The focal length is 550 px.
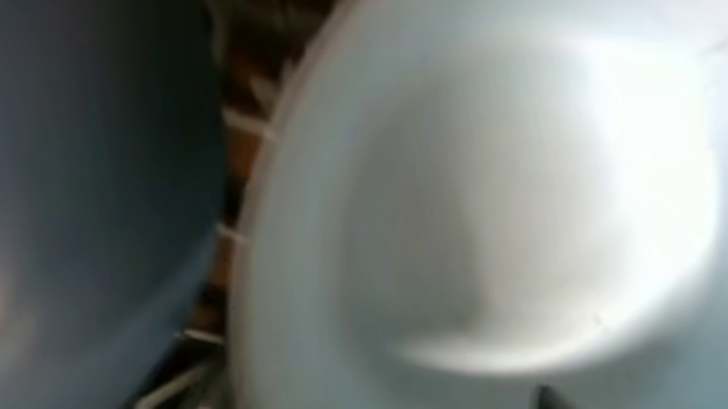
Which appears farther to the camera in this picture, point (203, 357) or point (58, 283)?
point (203, 357)

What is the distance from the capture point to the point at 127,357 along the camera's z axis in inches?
5.22

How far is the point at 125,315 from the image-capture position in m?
0.125

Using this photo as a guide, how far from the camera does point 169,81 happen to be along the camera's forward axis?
0.129 metres

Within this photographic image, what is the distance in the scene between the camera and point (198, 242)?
142 millimetres

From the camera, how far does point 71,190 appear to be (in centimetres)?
11.2

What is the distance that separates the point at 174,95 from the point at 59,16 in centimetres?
2.7

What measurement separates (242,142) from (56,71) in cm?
9.2

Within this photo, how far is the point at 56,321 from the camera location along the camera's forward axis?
0.116 metres

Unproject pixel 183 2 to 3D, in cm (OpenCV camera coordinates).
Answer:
(-4.3, -4.8, 13.7)

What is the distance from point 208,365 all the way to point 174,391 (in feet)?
0.048

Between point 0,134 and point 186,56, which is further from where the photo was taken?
point 186,56

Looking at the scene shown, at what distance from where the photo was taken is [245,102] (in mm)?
200

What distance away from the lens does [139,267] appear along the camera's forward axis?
0.125 metres

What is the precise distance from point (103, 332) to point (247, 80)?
4.22 inches

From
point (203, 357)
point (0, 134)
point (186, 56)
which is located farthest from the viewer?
point (203, 357)

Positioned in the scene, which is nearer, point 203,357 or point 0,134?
point 0,134

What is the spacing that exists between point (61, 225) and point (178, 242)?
28mm

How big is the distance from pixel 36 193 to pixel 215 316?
0.324ft

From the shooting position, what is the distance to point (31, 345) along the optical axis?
0.115 metres

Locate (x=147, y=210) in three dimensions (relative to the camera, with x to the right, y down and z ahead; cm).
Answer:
(-4.7, 0.2, 12.5)

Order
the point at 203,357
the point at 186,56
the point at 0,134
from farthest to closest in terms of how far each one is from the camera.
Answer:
1. the point at 203,357
2. the point at 186,56
3. the point at 0,134

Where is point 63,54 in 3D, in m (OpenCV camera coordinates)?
(-0.057, -0.028, 0.111)
